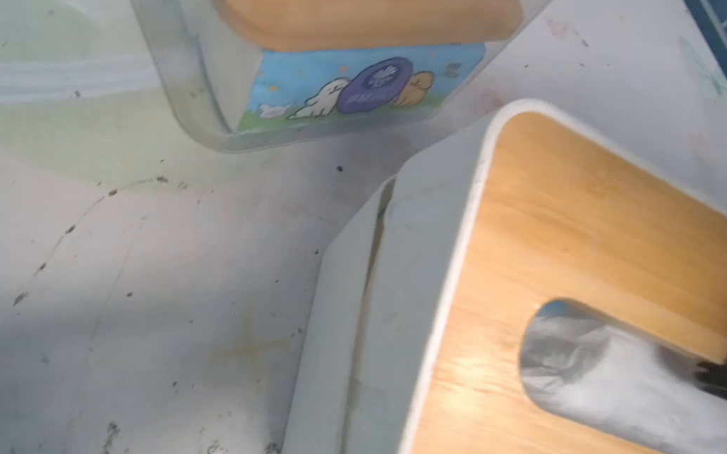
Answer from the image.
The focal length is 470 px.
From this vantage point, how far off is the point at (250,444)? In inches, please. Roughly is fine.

Looks like 7 in.

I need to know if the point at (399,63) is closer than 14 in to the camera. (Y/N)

Y

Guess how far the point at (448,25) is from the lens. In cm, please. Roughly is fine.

22 cm, roughly.

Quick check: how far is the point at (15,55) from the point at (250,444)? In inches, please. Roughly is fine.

Approximately 7 in.

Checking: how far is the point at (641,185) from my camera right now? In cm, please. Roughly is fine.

I'd estimate 14 cm.

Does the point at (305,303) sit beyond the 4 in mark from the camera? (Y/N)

Y

